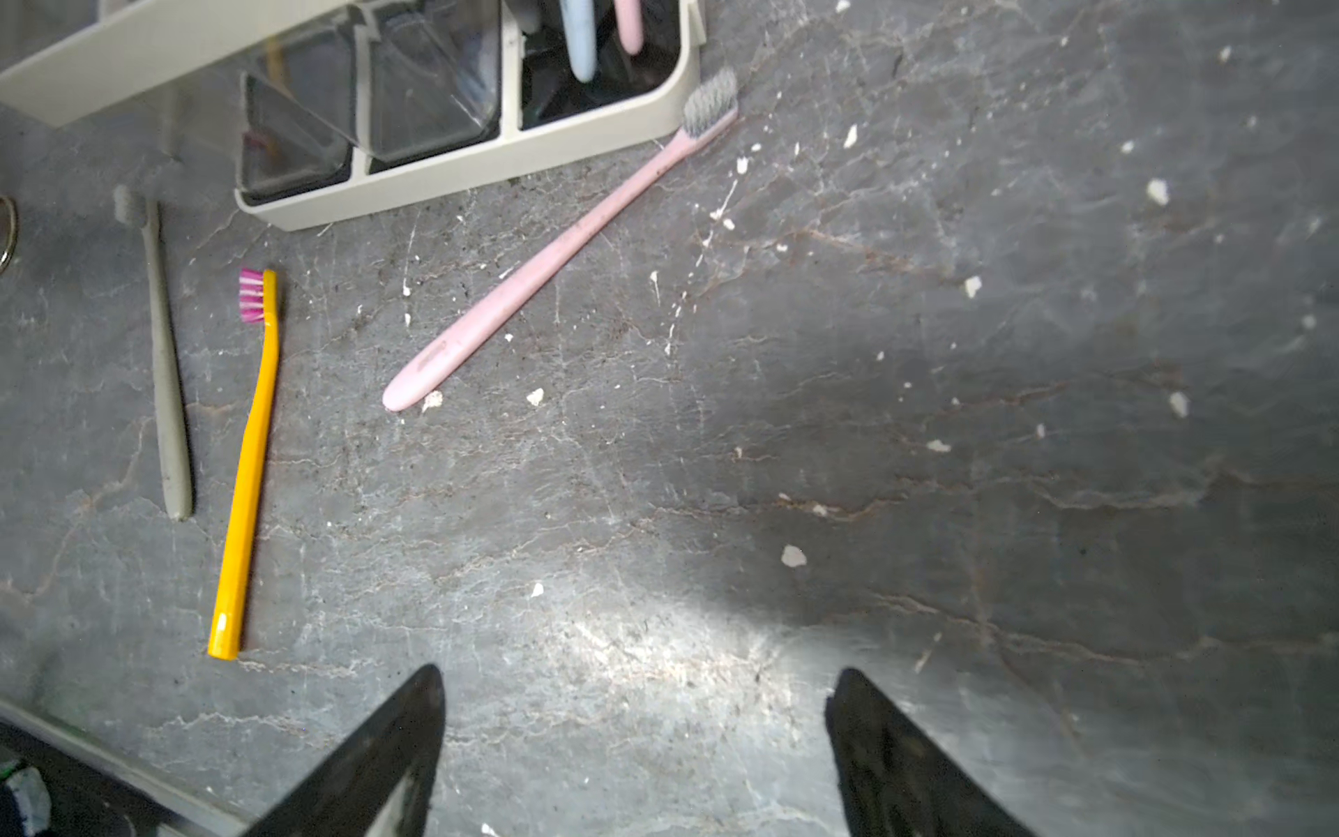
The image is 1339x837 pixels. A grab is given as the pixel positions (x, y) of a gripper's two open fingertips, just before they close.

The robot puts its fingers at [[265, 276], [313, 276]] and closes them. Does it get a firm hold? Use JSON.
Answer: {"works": false, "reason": "off_balance"}

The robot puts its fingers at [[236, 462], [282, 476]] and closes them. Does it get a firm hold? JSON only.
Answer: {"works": true}

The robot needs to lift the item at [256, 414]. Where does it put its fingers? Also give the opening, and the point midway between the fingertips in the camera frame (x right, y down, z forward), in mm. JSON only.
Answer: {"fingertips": [[235, 469], [282, 476]], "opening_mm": 34, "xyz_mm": [-194, 25, 235]}

